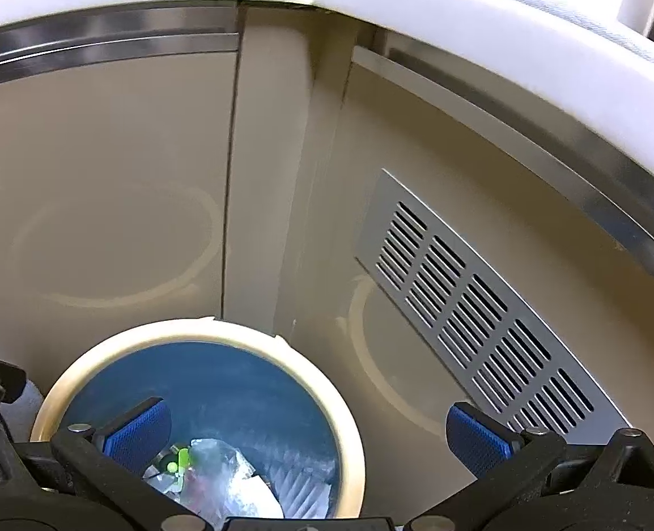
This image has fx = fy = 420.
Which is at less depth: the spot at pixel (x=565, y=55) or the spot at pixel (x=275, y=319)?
The spot at pixel (x=565, y=55).
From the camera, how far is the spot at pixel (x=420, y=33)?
0.203 m.
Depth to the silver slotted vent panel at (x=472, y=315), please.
0.245 m.
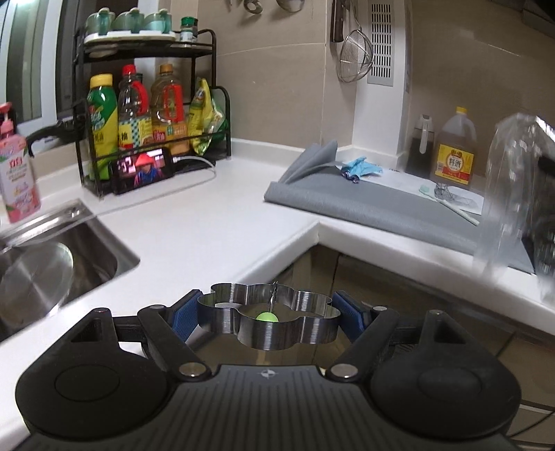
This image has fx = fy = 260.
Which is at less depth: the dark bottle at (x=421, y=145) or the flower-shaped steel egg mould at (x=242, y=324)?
The flower-shaped steel egg mould.
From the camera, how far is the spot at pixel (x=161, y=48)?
0.514 m.
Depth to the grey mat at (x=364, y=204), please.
0.396 m.
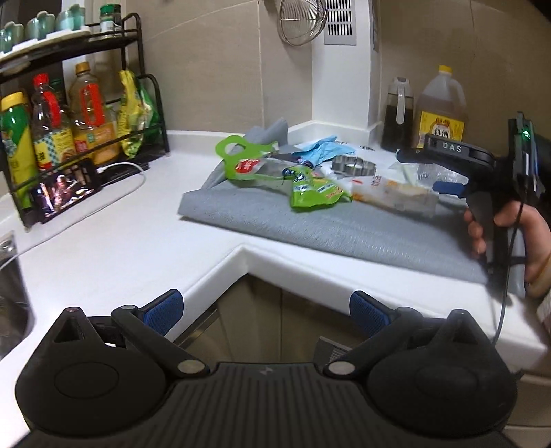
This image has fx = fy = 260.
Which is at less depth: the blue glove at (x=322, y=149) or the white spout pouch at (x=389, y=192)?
The white spout pouch.
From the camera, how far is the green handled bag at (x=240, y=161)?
0.362 m.
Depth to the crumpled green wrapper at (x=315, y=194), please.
0.309 m.
